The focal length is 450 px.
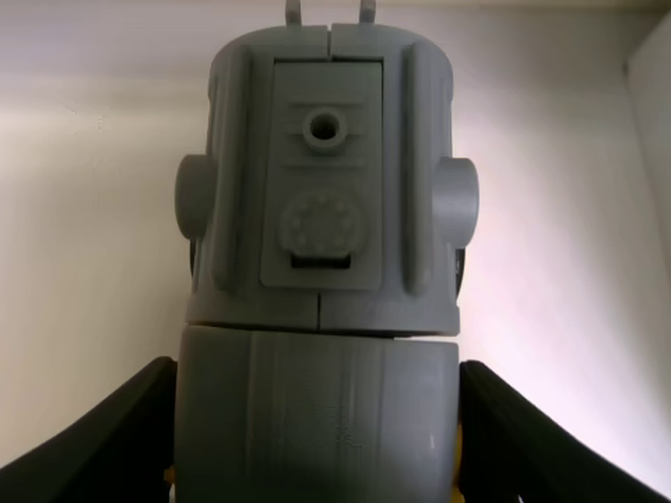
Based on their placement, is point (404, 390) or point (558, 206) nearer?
point (404, 390)

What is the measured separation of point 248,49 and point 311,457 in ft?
0.239

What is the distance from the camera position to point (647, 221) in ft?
0.545

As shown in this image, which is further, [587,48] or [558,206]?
[587,48]

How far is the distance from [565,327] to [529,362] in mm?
17

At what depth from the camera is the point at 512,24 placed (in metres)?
0.194

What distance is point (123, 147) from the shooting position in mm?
163

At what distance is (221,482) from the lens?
0.238 ft

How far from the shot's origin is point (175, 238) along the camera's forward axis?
0.499 ft

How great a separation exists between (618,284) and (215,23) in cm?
18.1

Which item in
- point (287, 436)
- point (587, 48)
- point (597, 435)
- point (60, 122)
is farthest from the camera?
point (587, 48)

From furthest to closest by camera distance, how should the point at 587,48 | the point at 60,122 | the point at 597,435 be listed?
the point at 587,48 → the point at 60,122 → the point at 597,435

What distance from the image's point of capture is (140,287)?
5.73 inches

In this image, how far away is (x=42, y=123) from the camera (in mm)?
165

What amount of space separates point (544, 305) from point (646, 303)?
33mm

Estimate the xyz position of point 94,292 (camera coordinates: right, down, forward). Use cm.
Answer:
(-8.1, 1.4, 14.4)

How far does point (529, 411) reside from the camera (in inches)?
3.40

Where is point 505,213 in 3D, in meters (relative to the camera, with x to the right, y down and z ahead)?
(0.058, -0.013, 0.164)

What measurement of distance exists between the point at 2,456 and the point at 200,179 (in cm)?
11.5

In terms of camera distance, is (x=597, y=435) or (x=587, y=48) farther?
(x=587, y=48)

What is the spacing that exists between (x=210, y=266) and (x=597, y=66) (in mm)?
184

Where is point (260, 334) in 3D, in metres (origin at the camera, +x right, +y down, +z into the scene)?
(-0.012, 0.014, 0.074)

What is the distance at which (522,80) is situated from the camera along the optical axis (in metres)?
0.184
